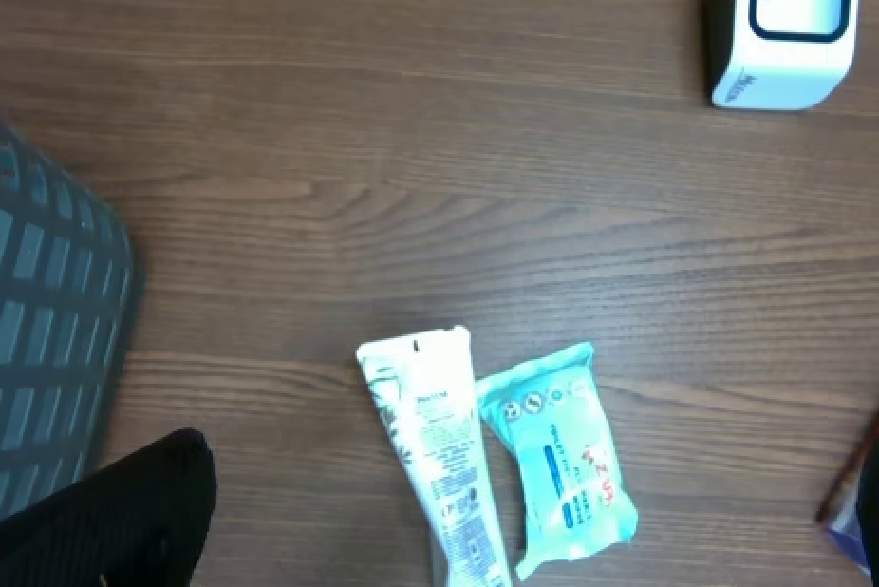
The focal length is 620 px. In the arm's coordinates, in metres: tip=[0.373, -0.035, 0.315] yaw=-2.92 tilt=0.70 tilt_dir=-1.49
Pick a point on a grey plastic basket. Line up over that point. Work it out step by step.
Grey plastic basket: at (27, 272)
Going straight down, the gripper lands at: (465, 412)
Offset right in the picture ≈ -0.197 m
Offset up in the picture ≈ 0.060 m
Picture right, in the arm's axes = (cos(yaw), sin(yaw)) = (cos(-2.92), sin(-2.92)) = (-0.976, -0.220)
Picture up, in the arm's axes = (-sin(yaw), cos(yaw)) = (0.220, -0.976)
Move = offset right · picture right + offset up · picture up = -0.197 · (-0.976, -0.220) + 0.060 · (0.220, -0.976) = (0.205, -0.015) m
New position = tip + move = (0.373, -0.035) + (0.205, -0.015) = (0.578, -0.050) m
Length of the move = √(0.205² + (-0.015)²) = 0.206 m
Lined up already (within 0.02 m)? 0.206 ≥ 0.02, so no
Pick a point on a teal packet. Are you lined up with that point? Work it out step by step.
Teal packet: at (538, 399)
Going straight down, the gripper lands at: (465, 412)
Offset right in the picture ≈ 0.045 m
Offset up in the picture ≈ 0.008 m
Picture right, in the arm's axes = (cos(yaw), sin(yaw)) = (cos(-2.92), sin(-2.92)) = (-0.976, -0.220)
Picture up, in the arm's axes = (-sin(yaw), cos(yaw)) = (0.220, -0.976)
Move = offset right · picture right + offset up · picture up = 0.045 · (-0.976, -0.220) + 0.008 · (0.220, -0.976) = (-0.042, -0.018) m
New position = tip + move = (0.373, -0.035) + (-0.042, -0.018) = (0.331, -0.053) m
Length of the move = √((-0.042)² + (-0.018)²) = 0.046 m
Lined up (within 0.02 m)? 0.046 ≥ 0.02, so no
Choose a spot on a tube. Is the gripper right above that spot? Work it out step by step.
Tube: at (416, 365)
Going straight down, the gripper lands at: (465, 412)
Offset right in the picture ≈ -0.031 m
Offset up in the picture ≈ 0.029 m
Picture right, in the arm's axes = (cos(yaw), sin(yaw)) = (cos(-2.92), sin(-2.92)) = (-0.976, -0.220)
Picture up, in the arm's axes = (-sin(yaw), cos(yaw)) = (0.220, -0.976)
Move = offset right · picture right + offset up · picture up = -0.031 · (-0.976, -0.220) + 0.029 · (0.220, -0.976) = (0.037, -0.021) m
New position = tip + move = (0.373, -0.035) + (0.037, -0.021) = (0.410, -0.056) m
Length of the move = √(0.037² + (-0.021)²) = 0.043 m
Lined up (within 0.02 m)? 0.043 ≥ 0.02, so no
